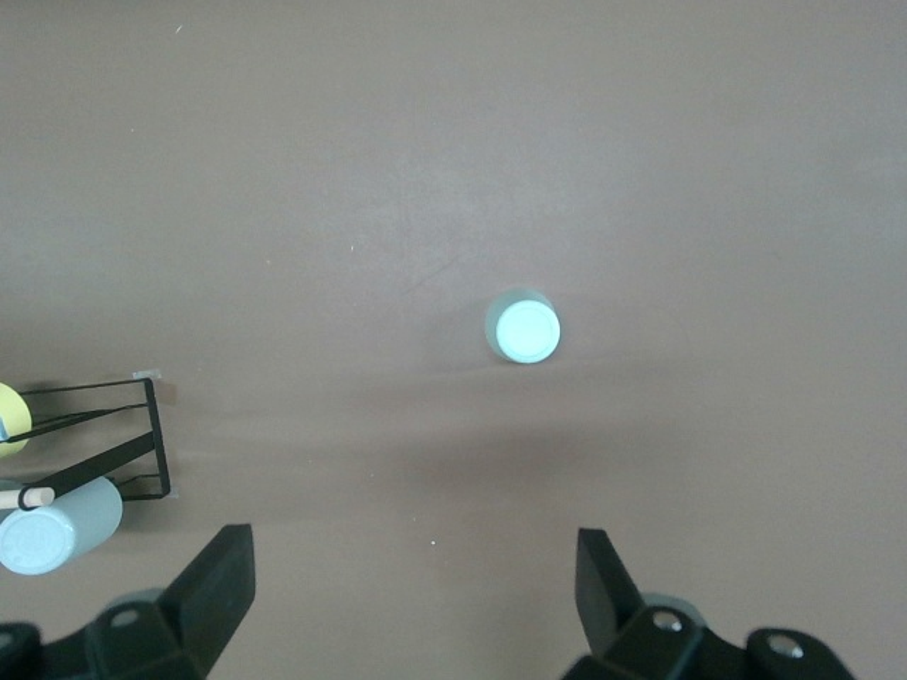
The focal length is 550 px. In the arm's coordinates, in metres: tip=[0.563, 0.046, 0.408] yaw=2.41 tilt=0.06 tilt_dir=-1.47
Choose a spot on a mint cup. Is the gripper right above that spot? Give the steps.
Mint cup: at (525, 327)
Going straight down, the gripper lands at: (459, 369)
Error right in the image ≈ 0.059 m
Error up in the image ≈ 0.046 m
Image right, in the arm's axes = (cos(yaw), sin(yaw)) = (cos(2.41), sin(2.41)) = (-0.744, 0.668)
Image up, in the arm's axes = (-sin(yaw), cos(yaw)) = (-0.668, -0.744)
Move = error right · image right + error up · image up = 0.059 · (-0.744, 0.668) + 0.046 · (-0.668, -0.744) = (-0.075, 0.005) m
Target = tip + move = (0.563, 0.046) + (-0.075, 0.005) = (0.488, 0.051) m
Length of the move = √((-0.075)² + 0.005²) = 0.075 m
Lined up (within 0.02 m)? 0.075 ≥ 0.02, so no
